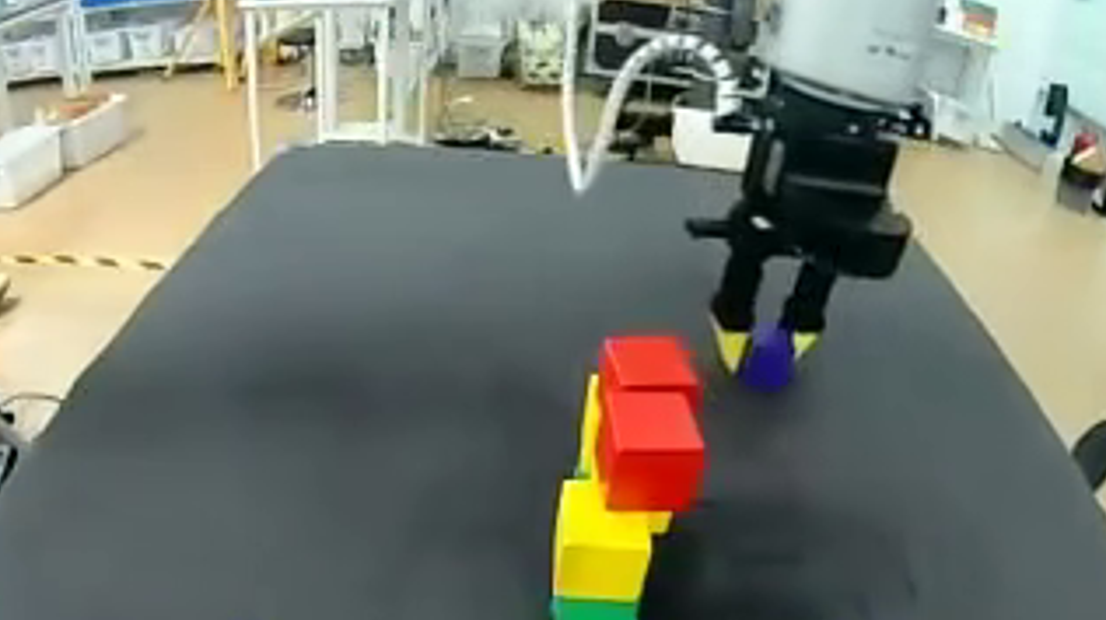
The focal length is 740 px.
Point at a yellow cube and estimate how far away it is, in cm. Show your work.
Location: (600, 562)
Edges: (558, 537), (649, 544)
Apparent span = sqrt((649 - 558)^2 + (544 - 537)^2) = 91 px
True span ≈ 3.0 cm
Depth = focal length * true span / apparent span = 740 * 3.0 / 91 = 24.4 cm
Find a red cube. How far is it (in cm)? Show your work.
Location: (645, 439)
Edges: (652, 394), (652, 509)
Apparent span = 509 - 394 = 115 px
True span ≈ 3.9 cm
Depth = focal length * true span / apparent span = 740 * 3.9 / 115 = 25.1 cm
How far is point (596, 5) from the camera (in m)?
3.29
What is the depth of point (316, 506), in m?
0.35
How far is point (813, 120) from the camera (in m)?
0.36
